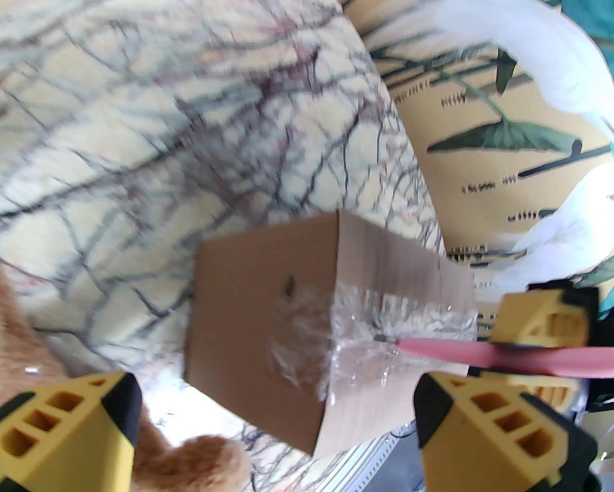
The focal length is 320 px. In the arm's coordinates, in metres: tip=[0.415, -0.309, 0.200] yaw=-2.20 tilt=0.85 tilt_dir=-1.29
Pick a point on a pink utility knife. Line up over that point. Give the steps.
Pink utility knife: at (457, 352)
Where the gripper would land: (132, 321)
Error right in the image: about 0.090 m
Error up in the image: about -0.004 m
Image right, in the arm's axes = (cos(yaw), sin(yaw)) = (cos(-2.20), sin(-2.20)) = (-0.589, -0.808)
Image up, in the arm's axes = (-sin(yaw), cos(yaw)) = (0.808, -0.589)
Move = error right * image right + error up * image up = 0.090 * (-0.589, -0.808) + (-0.004) * (0.808, -0.589) = (-0.056, -0.070) m
Target = tip + move = (0.415, -0.309) + (-0.056, -0.070) = (0.359, -0.379) m
Length of the move = sqrt((-0.056)^2 + (-0.070)^2) = 0.090 m
Lined up before the move (within 0.02 m)? 0.090 >= 0.02, so no
